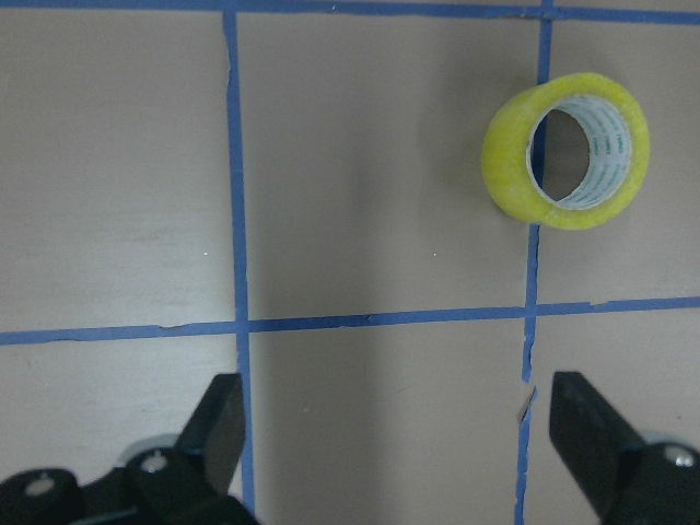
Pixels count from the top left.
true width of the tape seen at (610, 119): 4.5 inches
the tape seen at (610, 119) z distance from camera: 14.3 inches
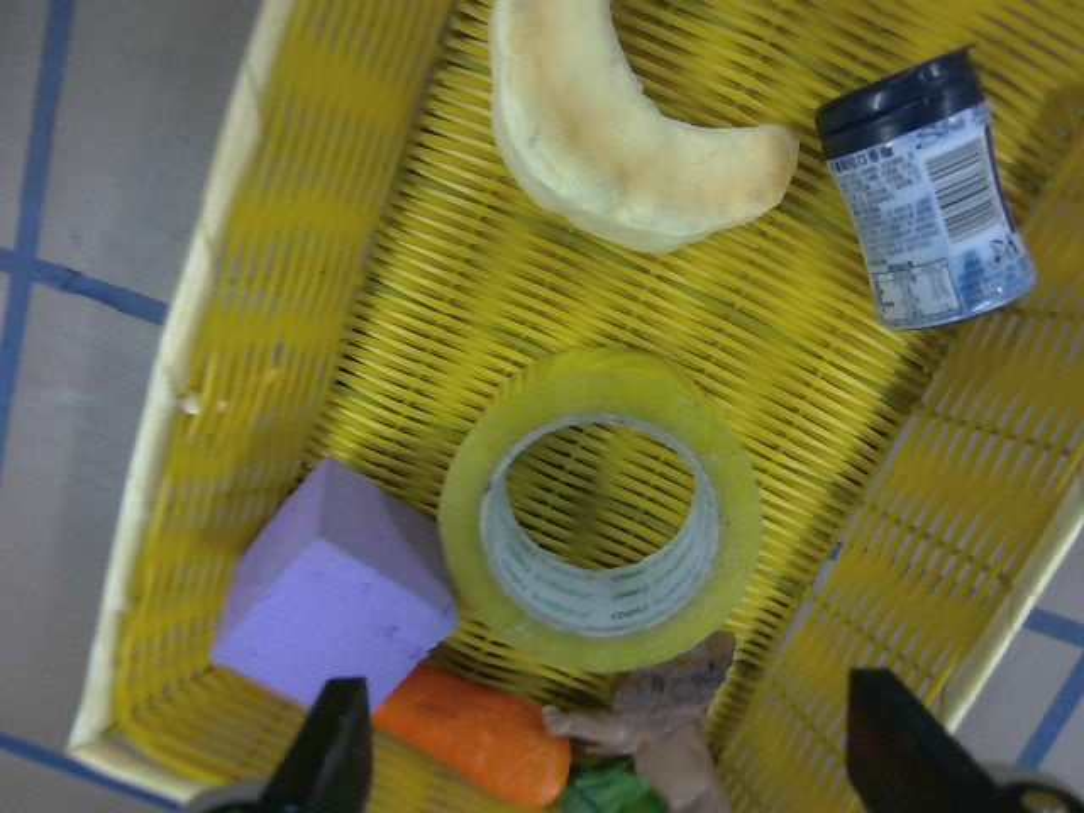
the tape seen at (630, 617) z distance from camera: 11.6 inches
